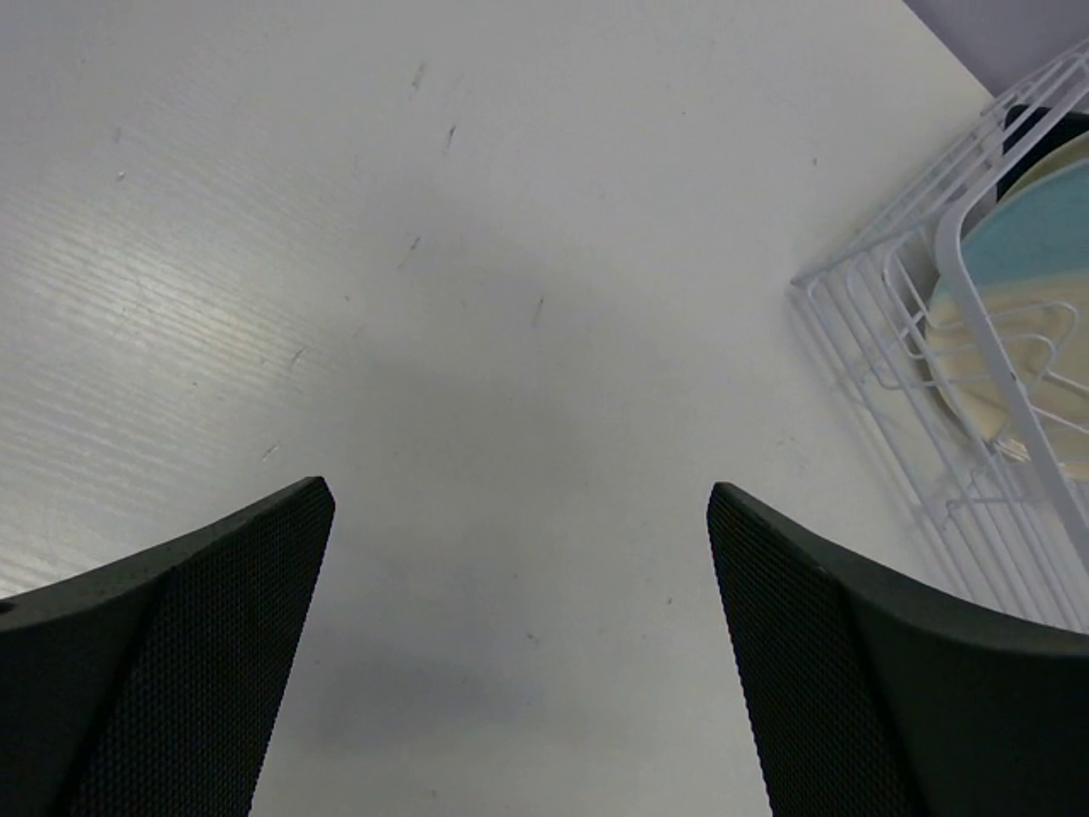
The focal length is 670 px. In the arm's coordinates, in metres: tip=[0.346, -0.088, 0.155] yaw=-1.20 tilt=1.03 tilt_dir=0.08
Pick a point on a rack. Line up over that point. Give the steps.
Rack: pixel (885, 324)
Spot straight below the gripper: (383, 480)
Error right in the image: about 0.303 m
Error up in the image: about 0.097 m
Image right, in the arm's axes = (cos(yaw), sin(yaw)) = (cos(-1.20), sin(-1.20)) = (0.362, -0.932)
Image up, in the arm's axes = (-sin(yaw), cos(yaw)) = (0.932, 0.362)
Move = error right * image right + error up * image up = 0.303 * (0.362, -0.932) + 0.097 * (0.932, 0.362) = (0.200, -0.247) m
Target = tip + move = (0.346, -0.088) + (0.200, -0.247) = (0.546, -0.335) m
Length of the move = sqrt(0.200^2 + (-0.247)^2) = 0.318 m
Lined up before the move (within 0.02 m)? 0.318 >= 0.02, so no
